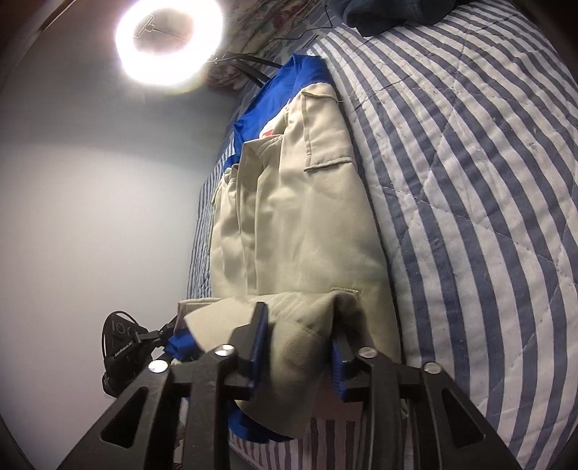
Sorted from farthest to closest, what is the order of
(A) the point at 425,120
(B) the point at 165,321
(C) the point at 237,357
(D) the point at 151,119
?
1. (D) the point at 151,119
2. (B) the point at 165,321
3. (A) the point at 425,120
4. (C) the point at 237,357

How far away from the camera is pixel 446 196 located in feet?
0.36

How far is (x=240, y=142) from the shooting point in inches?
18.21

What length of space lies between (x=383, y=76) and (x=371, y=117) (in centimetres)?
6.2

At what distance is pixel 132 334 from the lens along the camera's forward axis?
0.23 metres

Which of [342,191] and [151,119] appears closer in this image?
[342,191]

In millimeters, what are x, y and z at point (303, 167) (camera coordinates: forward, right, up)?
(193, 12, 71)

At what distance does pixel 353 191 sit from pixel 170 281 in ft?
2.05

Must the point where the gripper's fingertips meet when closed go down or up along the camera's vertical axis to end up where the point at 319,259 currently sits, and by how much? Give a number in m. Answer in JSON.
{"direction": "up", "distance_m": 0.027}

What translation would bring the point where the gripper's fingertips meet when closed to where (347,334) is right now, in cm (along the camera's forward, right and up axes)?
(-4.2, 2.3, -0.2)

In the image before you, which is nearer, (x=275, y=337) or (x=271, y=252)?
(x=275, y=337)

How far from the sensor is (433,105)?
0.389ft

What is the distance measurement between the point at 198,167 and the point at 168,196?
0.19 m

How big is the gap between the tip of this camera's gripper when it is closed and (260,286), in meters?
0.10

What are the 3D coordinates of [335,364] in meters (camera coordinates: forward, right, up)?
(0.076, 0.018, -0.046)

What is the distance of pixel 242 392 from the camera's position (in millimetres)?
63

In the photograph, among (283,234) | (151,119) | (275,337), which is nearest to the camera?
(275,337)

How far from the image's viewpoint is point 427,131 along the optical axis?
0.405 feet

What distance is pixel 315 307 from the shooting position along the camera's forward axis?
0.10 metres

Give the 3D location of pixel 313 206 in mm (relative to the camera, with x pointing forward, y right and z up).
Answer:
(172, 18, 31)

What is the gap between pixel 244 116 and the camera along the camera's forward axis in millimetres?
491

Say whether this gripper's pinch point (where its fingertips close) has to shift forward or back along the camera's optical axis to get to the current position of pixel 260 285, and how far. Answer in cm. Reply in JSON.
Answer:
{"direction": "forward", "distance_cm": 9.0}

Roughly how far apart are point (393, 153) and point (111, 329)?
0.38 metres

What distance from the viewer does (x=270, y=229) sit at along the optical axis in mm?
218

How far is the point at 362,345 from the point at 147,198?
2.524 ft

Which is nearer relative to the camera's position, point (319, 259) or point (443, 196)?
point (443, 196)
